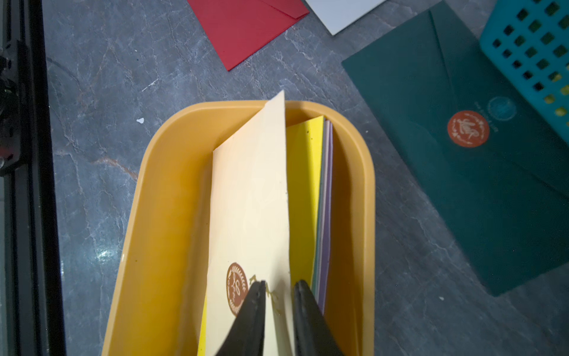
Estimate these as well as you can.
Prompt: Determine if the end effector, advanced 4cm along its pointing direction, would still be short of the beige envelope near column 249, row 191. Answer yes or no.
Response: Yes

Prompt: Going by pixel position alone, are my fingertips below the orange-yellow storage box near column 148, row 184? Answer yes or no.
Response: Yes

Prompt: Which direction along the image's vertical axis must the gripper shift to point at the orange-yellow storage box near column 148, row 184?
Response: Up

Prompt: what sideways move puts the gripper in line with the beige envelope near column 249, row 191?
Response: 2.2cm to the left

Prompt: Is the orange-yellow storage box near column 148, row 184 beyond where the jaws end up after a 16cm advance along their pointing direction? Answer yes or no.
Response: No

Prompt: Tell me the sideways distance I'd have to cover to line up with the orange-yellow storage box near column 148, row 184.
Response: 10.2cm to the left

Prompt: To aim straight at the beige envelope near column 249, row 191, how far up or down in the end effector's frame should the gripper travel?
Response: 1.5cm up

